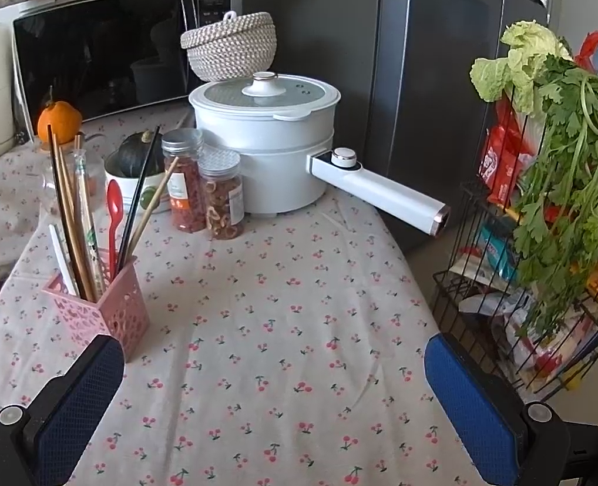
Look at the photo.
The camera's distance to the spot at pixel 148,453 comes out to 26.8 cm.
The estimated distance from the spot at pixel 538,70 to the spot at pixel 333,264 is 35.6 cm.
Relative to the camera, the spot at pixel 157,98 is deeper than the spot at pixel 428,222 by 24.6 cm.
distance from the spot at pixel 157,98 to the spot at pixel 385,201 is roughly 51.7 cm
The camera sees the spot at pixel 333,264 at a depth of 49.1 cm.
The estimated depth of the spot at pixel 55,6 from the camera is 42.7 cm.
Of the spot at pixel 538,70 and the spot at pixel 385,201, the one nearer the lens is the spot at pixel 538,70.
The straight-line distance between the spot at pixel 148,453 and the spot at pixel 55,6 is 69.5 cm.
